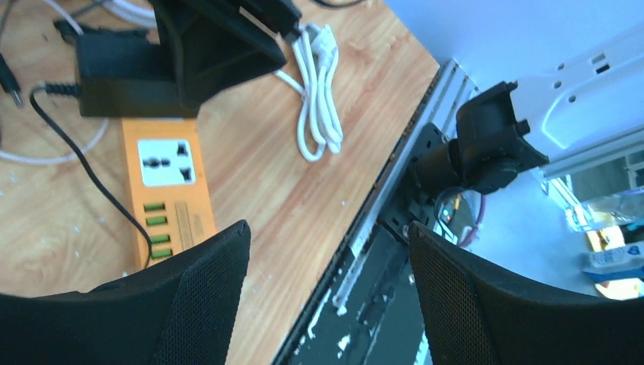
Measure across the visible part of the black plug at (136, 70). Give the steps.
Real span ≈ 5.1 cm
Opposite edges: (136, 117), (137, 37)
Span in pixels = √((137 - 136)² + (117 - 37)²) = 80 px
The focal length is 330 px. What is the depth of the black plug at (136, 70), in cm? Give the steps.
Depth = focal length × real span / span in pixels = 330 × 5.1 / 80 = 21.0 cm
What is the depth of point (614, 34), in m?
0.488
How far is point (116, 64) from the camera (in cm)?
18.8
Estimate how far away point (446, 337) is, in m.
0.100
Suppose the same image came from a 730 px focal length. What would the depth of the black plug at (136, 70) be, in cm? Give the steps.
Depth = focal length × real span / span in pixels = 730 × 5.1 / 80 = 46.5 cm
